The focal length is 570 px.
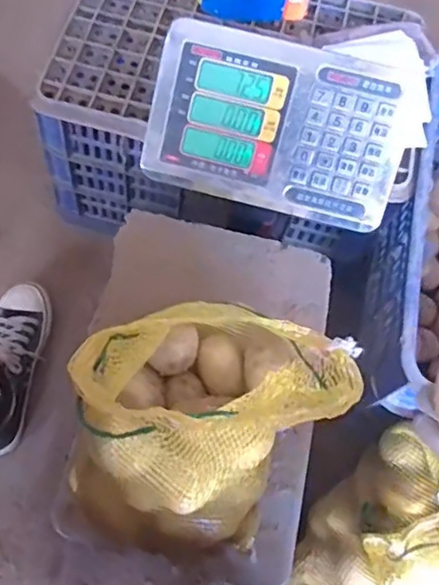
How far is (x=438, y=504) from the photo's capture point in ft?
2.183

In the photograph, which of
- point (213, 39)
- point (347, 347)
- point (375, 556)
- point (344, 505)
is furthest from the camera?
point (344, 505)

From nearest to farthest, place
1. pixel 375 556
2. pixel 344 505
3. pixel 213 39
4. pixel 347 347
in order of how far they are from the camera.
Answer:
pixel 347 347
pixel 213 39
pixel 375 556
pixel 344 505

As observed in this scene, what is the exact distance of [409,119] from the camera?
2.434 ft

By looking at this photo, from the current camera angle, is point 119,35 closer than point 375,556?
No

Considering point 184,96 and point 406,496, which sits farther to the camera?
point 406,496

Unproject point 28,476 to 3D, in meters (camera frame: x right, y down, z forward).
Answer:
(-0.275, 0.263, 0.825)

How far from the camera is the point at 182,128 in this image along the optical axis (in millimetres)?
578

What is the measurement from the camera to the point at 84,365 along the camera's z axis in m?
0.408

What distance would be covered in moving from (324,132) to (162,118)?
0.163 meters

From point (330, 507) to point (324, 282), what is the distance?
1.032ft

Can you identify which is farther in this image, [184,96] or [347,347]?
[184,96]

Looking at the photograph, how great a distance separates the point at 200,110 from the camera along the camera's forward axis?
0.571 meters

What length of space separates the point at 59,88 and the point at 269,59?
1.004 feet

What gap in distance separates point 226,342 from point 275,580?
0.323 meters

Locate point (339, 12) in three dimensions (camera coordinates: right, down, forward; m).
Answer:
(0.177, -0.415, 0.828)

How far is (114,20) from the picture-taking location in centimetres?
77.3

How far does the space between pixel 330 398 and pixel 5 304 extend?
1.950 feet

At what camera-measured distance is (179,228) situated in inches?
26.67

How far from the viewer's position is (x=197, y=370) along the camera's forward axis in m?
0.586

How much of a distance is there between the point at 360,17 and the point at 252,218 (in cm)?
37.5

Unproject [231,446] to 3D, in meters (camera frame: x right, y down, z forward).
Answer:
(0.010, 0.133, 0.503)

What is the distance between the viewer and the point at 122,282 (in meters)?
0.642
